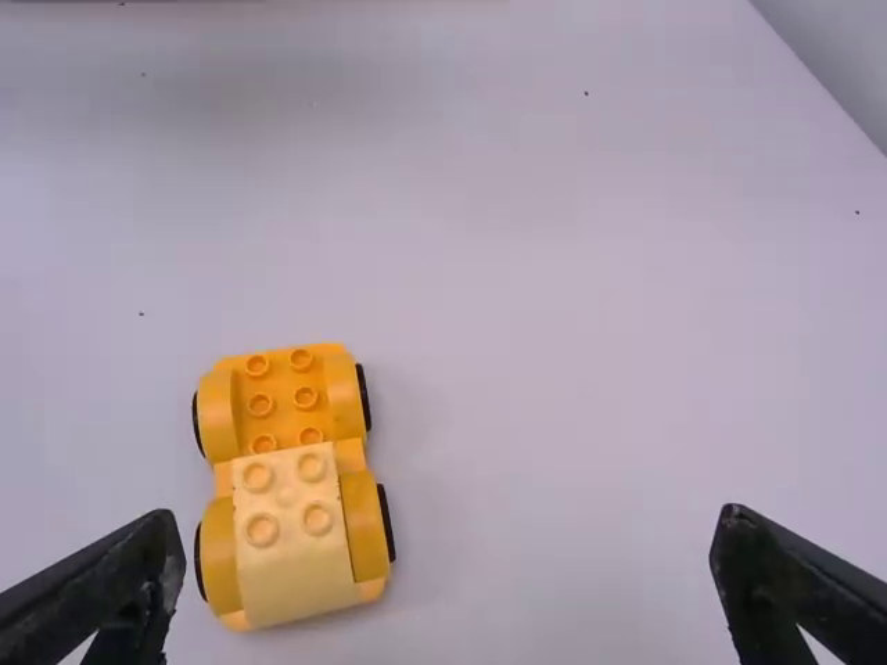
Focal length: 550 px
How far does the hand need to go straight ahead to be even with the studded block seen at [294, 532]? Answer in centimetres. Approx. 4.7 centimetres.
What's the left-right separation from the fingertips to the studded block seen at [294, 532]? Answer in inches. 1.8 inches left.
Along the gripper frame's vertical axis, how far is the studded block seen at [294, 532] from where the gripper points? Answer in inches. 1.8 inches down.
